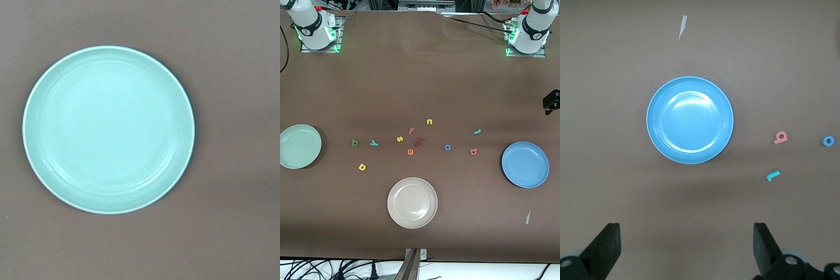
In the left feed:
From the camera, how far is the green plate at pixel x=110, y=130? 54 cm.
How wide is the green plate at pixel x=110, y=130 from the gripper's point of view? 20 cm.
